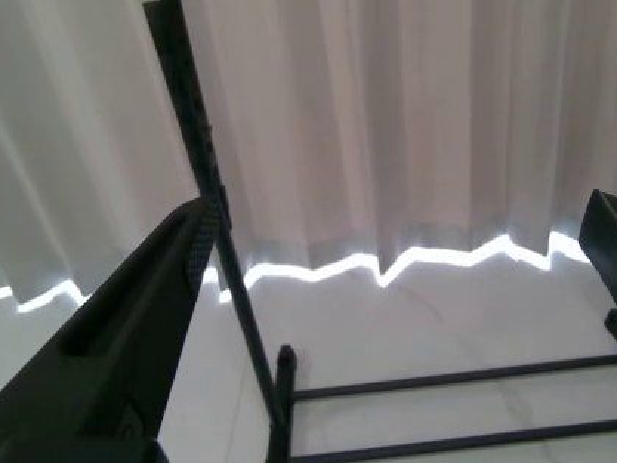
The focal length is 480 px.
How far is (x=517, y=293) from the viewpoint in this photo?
1098 millimetres

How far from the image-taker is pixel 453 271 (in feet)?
3.944

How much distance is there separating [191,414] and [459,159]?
0.801 m

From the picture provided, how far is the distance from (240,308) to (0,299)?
3.394 ft

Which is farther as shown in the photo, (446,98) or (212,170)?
(446,98)

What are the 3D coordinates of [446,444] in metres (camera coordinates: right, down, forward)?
(0.239, 0.369, 0.811)

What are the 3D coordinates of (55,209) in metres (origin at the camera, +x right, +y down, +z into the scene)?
(-0.603, -0.054, 1.224)

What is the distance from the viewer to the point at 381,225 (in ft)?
3.879

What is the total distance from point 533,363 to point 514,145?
51.1cm

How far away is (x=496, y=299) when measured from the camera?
1.094 meters

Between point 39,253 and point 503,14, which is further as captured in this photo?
point 39,253

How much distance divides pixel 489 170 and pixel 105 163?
0.915m

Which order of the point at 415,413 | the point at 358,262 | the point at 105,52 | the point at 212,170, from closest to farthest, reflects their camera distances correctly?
the point at 212,170 < the point at 415,413 < the point at 105,52 < the point at 358,262

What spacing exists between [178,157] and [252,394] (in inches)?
21.22

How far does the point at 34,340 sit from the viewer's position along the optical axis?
1210 mm

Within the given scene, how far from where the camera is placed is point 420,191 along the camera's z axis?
47.17 inches

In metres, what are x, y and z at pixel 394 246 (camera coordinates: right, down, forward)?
(0.226, 0.039, 1.233)

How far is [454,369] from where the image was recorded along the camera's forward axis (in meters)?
0.948

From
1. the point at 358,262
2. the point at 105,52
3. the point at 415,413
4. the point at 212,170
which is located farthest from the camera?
the point at 358,262

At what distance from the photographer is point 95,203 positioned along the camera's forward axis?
1237 mm

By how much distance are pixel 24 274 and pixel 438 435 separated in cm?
110.4

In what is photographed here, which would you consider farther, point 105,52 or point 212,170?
point 105,52

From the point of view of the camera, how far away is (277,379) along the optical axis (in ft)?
3.148
